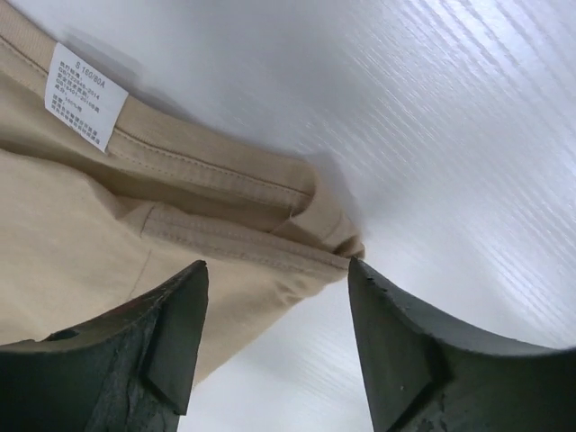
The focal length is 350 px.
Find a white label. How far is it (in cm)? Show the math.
Location: (81, 96)
Edges: (48, 74), (115, 122)
Span in pixels = √((115 − 48)² + (122 − 74)²) = 82 px
Actual span ≈ 3.1 cm
Distance from the camera = focal length × actual span ÷ span in pixels = 350 × 3.1 ÷ 82 = 13.2 cm
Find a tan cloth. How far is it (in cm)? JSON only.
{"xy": [99, 227], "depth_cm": 17.6}
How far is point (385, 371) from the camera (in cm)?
9.6
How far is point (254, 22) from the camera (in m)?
0.122
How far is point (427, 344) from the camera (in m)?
0.069
